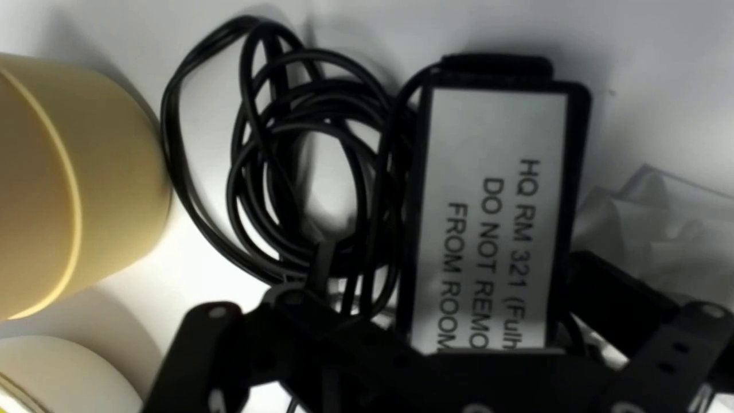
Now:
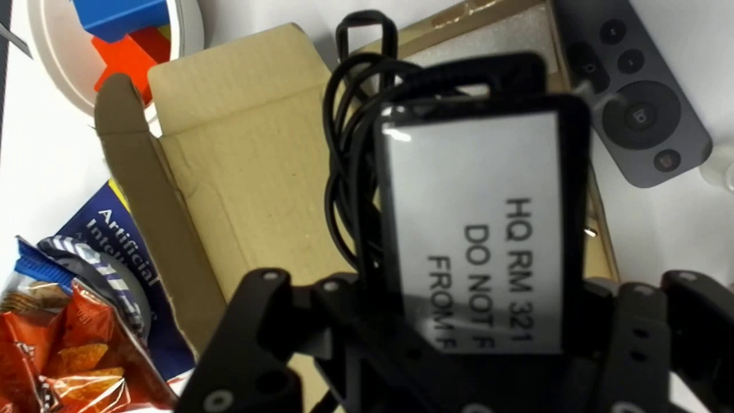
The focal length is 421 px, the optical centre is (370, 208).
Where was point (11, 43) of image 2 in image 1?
out of view
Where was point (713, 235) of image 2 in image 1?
out of view
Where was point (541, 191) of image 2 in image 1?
moved
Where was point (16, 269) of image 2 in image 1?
out of view
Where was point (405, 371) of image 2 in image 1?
on the gripper
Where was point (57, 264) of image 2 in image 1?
out of view
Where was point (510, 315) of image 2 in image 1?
moved
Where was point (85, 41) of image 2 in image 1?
out of view
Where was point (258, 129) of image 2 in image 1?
out of view
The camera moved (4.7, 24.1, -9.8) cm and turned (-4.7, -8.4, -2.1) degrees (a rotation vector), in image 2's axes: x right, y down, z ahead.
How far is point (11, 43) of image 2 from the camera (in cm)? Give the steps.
Match in image 1: out of view, so can't triangulate
Estimated depth ≈ 42.3 cm
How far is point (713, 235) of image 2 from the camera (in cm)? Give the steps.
Match in image 1: out of view, so can't triangulate
Estimated depth ≈ 25.0 cm
